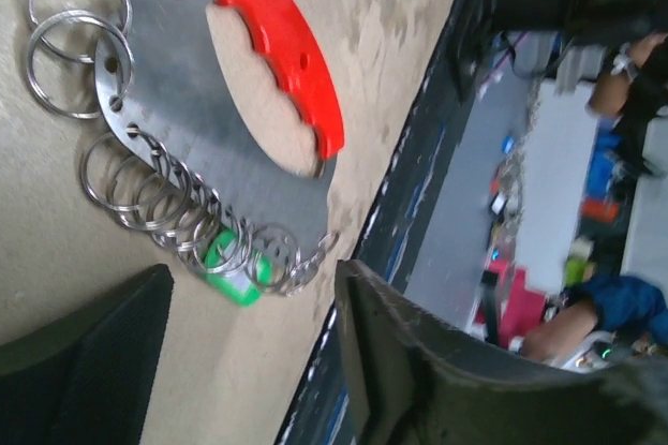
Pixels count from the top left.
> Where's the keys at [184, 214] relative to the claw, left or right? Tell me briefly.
The keys at [184, 214] are positioned to the gripper's left.
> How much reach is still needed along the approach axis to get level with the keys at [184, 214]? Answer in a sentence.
The remaining forward travel before the fingers are even with the keys at [184, 214] is 1.7 centimeters.
